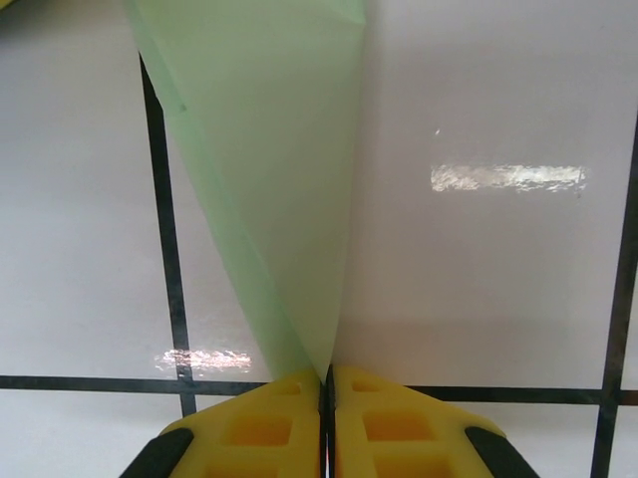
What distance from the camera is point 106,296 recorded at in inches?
3.75

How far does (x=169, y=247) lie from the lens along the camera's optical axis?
91 mm

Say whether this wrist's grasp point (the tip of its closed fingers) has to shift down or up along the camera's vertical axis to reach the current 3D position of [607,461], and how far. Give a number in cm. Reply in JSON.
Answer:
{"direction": "down", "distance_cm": 1.7}

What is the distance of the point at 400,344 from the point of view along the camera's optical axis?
91 millimetres

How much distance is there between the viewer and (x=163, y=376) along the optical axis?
99 mm

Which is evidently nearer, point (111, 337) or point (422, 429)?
point (422, 429)

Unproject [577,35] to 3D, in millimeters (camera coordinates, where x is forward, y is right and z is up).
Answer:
(74, 49, 39)

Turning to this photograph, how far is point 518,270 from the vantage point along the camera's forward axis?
85mm

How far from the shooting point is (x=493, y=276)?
8.5cm

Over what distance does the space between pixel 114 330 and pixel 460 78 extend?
98 millimetres

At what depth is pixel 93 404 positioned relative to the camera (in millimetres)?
102

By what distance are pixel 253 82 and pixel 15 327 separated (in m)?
0.087

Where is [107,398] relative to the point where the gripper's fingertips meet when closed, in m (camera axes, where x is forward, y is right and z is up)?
(0.009, -0.057, -0.006)

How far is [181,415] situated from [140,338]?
0.023 m

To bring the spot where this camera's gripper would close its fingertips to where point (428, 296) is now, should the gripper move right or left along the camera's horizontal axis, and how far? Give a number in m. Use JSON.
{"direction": "right", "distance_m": 0.022}

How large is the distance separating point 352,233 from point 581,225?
0.157ft

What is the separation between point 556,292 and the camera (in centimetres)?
8.5

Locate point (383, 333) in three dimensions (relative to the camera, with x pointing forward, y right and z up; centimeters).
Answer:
(9.1, 1.5, -2.1)

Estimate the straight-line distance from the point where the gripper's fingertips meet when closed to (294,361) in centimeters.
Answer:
1.0

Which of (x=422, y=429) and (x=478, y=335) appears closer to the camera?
(x=422, y=429)

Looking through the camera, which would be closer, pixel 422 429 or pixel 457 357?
pixel 422 429

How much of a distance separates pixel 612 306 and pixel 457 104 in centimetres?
5.5

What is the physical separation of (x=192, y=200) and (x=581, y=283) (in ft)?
0.285

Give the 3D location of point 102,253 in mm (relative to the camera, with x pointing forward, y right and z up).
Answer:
(93, -51, -2)

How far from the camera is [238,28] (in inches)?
2.99
